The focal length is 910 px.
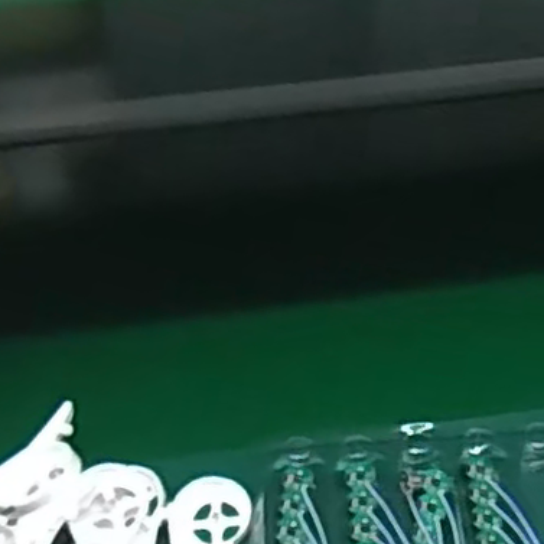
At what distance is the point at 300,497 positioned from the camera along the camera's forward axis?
0.521 m

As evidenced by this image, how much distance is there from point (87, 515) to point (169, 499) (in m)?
0.046

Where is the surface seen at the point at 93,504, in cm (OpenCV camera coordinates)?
(-10.2, 13.5, 52.6)

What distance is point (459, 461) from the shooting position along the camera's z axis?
525 mm

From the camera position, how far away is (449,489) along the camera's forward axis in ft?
1.685

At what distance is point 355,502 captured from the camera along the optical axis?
515 millimetres

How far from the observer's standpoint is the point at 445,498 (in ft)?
1.671

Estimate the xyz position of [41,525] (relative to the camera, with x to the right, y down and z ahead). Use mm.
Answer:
(-125, 140, 500)

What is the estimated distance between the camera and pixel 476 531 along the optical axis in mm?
491

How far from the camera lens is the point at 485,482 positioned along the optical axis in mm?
515

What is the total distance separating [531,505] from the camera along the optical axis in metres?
0.506

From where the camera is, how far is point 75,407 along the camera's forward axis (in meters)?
0.590

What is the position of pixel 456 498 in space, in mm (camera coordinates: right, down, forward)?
(106, 131, 509)
